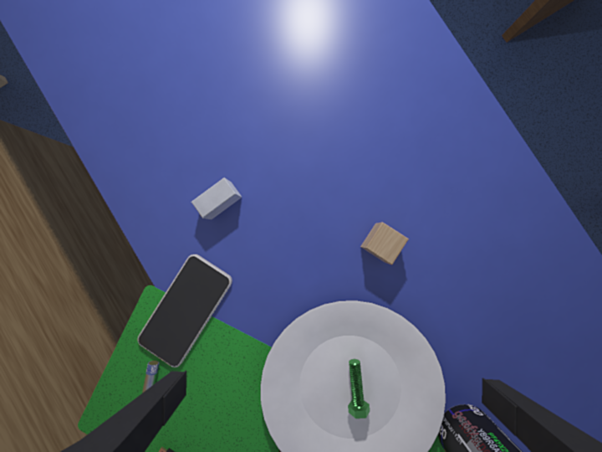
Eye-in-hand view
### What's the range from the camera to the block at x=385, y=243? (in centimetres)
~34.5 centimetres.

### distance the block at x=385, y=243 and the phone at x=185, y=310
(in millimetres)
~290 millimetres.

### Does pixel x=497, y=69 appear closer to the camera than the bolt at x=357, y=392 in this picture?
No.

